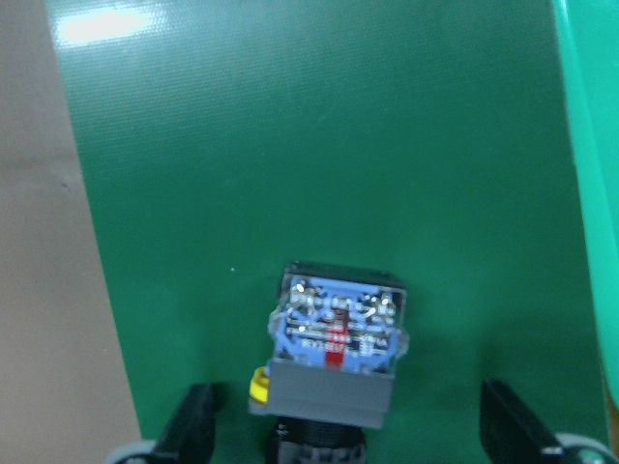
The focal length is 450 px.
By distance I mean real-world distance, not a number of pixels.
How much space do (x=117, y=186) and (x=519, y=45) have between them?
0.128 metres

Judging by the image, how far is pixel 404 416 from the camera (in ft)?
0.472

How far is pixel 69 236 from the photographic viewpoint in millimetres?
212

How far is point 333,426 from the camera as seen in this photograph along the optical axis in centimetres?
13.2

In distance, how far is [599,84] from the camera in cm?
19.9

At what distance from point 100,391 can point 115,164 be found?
0.452 feet

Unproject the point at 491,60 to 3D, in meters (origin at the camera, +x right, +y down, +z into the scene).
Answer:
(0.052, -0.050, 0.132)

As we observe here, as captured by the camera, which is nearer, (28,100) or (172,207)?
(172,207)

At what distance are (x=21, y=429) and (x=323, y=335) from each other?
0.634ft

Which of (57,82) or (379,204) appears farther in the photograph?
(57,82)

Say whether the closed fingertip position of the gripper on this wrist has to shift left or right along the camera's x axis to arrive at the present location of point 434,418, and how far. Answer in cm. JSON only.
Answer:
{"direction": "right", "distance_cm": 2.8}

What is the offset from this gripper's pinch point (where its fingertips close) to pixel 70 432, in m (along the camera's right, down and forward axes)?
(-0.133, 0.042, 0.062)

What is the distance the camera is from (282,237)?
0.452 feet

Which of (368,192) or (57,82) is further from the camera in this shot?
(57,82)

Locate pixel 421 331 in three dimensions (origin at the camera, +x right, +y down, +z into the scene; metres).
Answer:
(0.033, 0.032, 0.141)

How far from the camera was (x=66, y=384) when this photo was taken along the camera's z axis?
8.64 inches

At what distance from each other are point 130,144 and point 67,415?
161mm

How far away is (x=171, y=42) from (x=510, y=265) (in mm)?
123

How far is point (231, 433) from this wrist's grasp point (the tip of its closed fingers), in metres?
0.041

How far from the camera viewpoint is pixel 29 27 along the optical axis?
0.203 meters

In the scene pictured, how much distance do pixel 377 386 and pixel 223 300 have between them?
0.053 meters

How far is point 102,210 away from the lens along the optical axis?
13.7 centimetres

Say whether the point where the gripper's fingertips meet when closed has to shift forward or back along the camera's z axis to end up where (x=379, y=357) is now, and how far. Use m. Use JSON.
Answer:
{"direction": "back", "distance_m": 0.037}

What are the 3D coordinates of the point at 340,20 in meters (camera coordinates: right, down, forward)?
(0.008, -0.061, 0.131)

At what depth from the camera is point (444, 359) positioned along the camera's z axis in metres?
0.142
